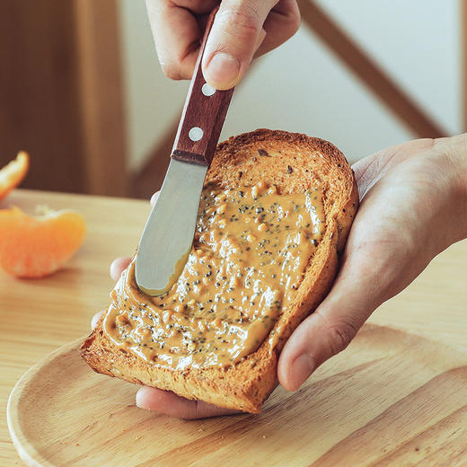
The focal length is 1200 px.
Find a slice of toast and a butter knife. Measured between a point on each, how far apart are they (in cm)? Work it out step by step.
Slice of toast: pixel (315, 283), depth ≈ 47.6 cm
Butter knife: pixel (180, 185), depth ≈ 51.2 cm
Difference in the image plane ≈ 6.8 cm
Depth difference = 51.2 − 47.6 = 3.6 cm
Distance = √(difference in the image plane² + depth difference²) = √(6.8² + 3.6²) = 7.7 cm
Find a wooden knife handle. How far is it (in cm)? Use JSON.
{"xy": [200, 114], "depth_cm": 51.5}
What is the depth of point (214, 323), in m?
0.481
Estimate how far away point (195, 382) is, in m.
0.471
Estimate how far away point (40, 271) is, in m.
0.657
